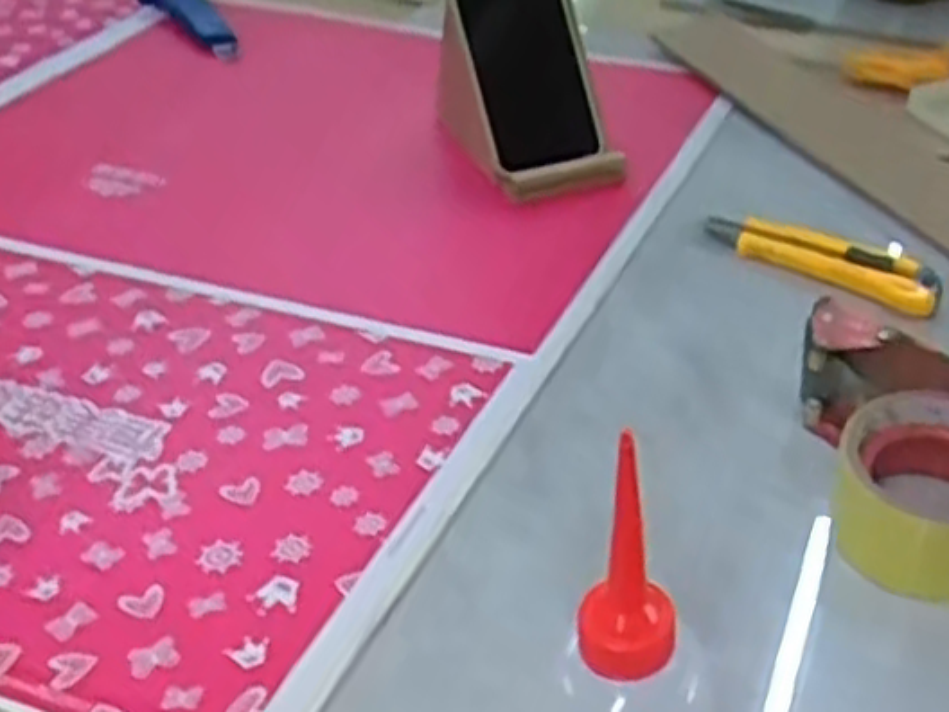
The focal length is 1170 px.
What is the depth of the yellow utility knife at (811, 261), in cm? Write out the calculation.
Opposite edges: (708, 217), (938, 303)
True size across the view ≈ 14.9 cm
Size in the image = √((938 - 708)² + (303 - 217)²) = 246 px
Depth = focal length × true size / size in the image = 1170 × 14.9 / 246 = 70.9 cm
